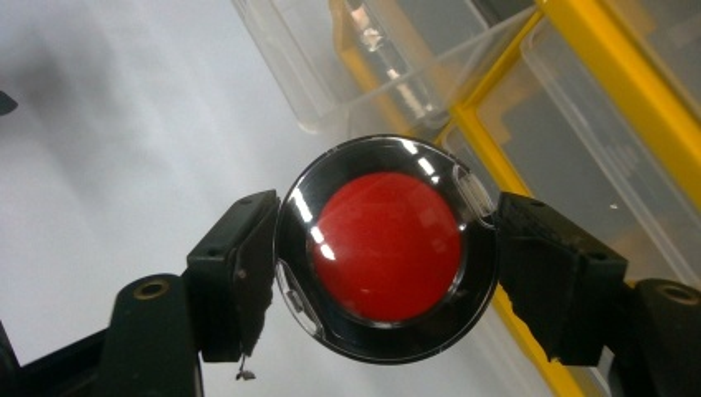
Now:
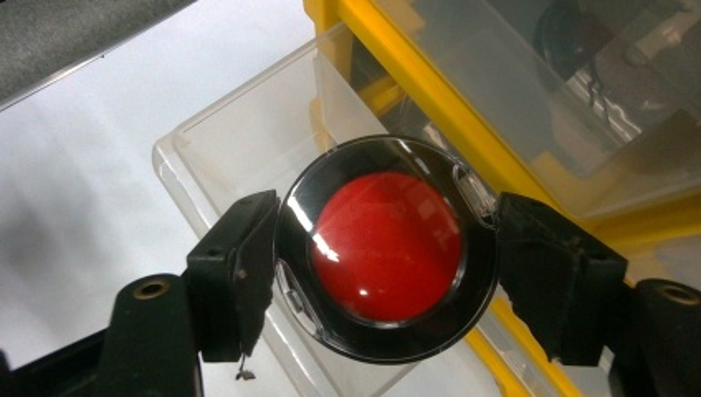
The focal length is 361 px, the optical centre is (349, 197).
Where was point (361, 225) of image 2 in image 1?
moved
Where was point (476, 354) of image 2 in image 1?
hidden
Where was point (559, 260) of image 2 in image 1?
on the gripper
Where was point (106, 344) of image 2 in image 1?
on the gripper
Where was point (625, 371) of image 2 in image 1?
on the gripper
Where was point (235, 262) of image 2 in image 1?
on the gripper
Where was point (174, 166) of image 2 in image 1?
out of view
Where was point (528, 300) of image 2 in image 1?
on the gripper
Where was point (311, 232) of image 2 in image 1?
moved
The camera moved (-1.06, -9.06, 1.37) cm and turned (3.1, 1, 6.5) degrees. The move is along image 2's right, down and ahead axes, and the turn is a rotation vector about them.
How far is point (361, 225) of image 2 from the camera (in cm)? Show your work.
Same point in image 1: it moved, so can't triangulate
Depth ≈ 8.2 cm
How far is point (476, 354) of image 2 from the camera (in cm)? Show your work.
Same point in image 1: hidden, so can't triangulate
Depth ≈ 29.4 cm
